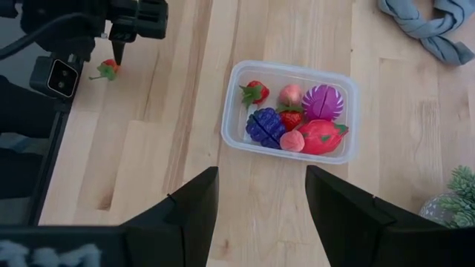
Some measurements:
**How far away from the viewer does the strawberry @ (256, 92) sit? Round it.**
Estimated at 33 cm.

